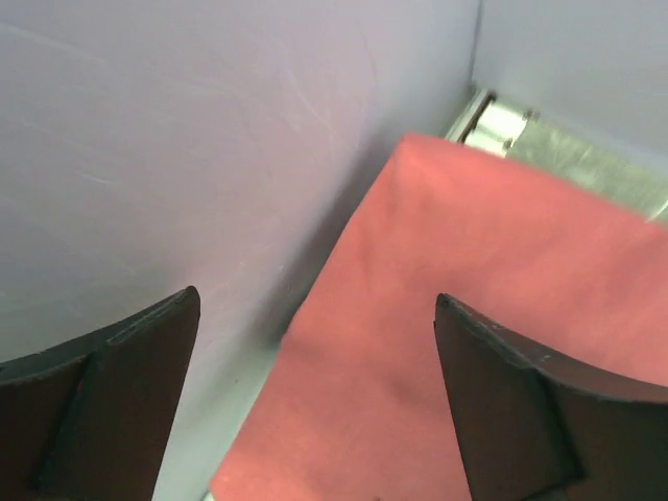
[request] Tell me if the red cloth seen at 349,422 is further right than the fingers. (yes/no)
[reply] yes
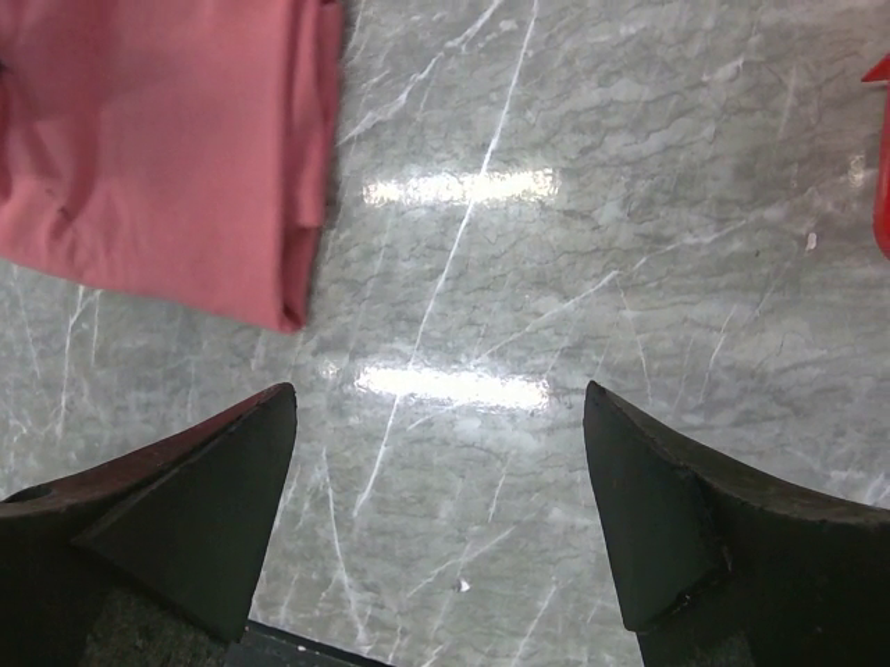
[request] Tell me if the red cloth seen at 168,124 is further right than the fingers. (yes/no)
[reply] no
